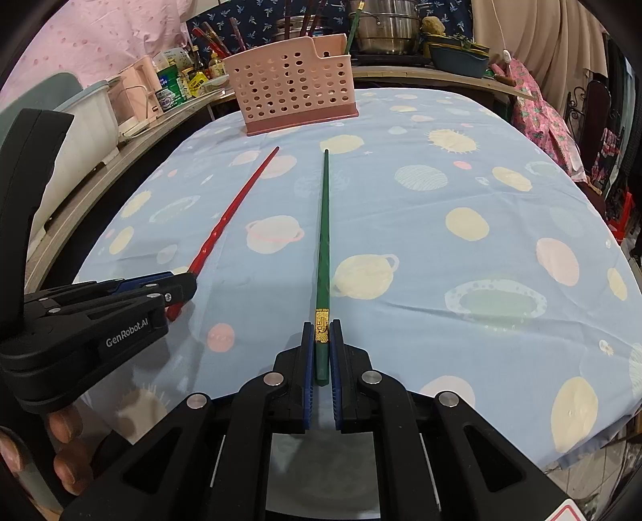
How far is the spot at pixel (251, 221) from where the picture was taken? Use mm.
201mm
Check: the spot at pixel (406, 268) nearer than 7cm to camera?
nope
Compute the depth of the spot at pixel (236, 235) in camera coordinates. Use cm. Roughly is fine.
19cm
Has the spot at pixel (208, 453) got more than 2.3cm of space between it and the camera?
yep
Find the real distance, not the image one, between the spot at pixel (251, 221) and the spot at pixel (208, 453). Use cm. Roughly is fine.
18cm
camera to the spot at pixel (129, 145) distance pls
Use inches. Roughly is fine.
15in
